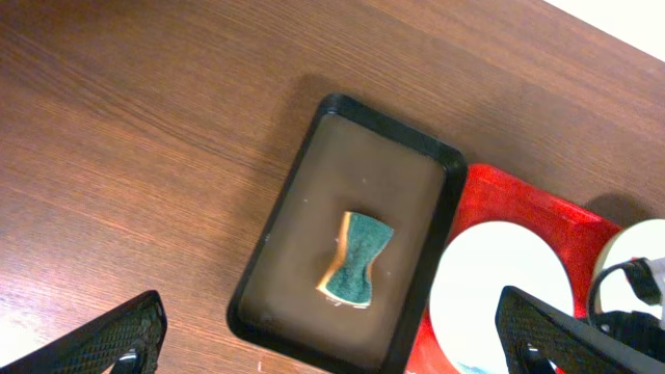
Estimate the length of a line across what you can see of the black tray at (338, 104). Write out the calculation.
True span ≈ 18.9 cm
Opposite edges: (273, 208), (432, 279)
Span in pixels = √((432 − 273)² + (279 − 208)²) = 174 px
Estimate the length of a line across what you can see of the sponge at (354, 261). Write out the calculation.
True span ≈ 9.4 cm
Opposite edges: (341, 301), (369, 218)
Span in pixels = √((369 − 341)² + (301 − 218)²) = 88 px
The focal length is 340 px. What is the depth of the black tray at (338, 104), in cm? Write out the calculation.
Depth = focal length × true span ÷ span in pixels = 340 × 18.9 ÷ 174 = 36.9 cm
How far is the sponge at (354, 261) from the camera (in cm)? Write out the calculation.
Depth = focal length × true span ÷ span in pixels = 340 × 9.4 ÷ 88 = 36.3 cm
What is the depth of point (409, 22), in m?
0.46
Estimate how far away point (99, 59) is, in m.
0.36
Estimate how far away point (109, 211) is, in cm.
33.9
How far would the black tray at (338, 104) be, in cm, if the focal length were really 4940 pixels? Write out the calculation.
Depth = focal length × true span ÷ span in pixels = 4940 × 18.9 ÷ 174 = 536.6 cm
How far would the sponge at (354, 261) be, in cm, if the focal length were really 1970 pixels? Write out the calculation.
Depth = focal length × true span ÷ span in pixels = 1970 × 9.4 ÷ 88 = 210.4 cm
